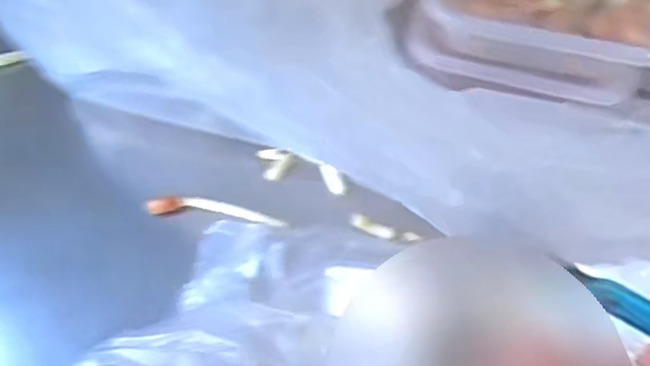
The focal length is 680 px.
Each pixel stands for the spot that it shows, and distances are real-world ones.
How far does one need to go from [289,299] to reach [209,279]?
0.173 feet

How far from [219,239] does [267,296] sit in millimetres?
57

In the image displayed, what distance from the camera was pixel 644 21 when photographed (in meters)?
0.291

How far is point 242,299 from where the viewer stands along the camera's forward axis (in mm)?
421

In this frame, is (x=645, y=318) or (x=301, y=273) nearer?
(x=645, y=318)

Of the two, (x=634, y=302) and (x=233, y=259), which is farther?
(x=233, y=259)

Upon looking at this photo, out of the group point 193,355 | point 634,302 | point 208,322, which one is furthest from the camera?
point 208,322

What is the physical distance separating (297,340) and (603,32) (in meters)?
0.205

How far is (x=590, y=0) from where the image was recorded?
298mm

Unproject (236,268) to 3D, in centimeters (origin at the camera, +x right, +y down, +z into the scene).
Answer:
(-5.5, 5.4, 42.6)

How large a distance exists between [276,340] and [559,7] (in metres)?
0.206

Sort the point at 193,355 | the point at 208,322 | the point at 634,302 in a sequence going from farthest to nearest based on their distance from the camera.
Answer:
the point at 208,322
the point at 193,355
the point at 634,302

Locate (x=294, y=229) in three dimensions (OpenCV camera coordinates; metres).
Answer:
(-0.020, 0.030, 0.437)

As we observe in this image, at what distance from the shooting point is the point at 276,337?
342 millimetres

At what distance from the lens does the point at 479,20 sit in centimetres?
29.4

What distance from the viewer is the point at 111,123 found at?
50.8 cm

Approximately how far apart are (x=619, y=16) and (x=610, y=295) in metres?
0.120

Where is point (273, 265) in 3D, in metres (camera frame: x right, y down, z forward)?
(-0.032, 0.052, 0.425)

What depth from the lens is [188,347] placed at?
1.060ft

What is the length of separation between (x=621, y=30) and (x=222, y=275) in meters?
0.265

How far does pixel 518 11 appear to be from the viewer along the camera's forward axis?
29.3cm

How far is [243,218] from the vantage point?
45.5 cm
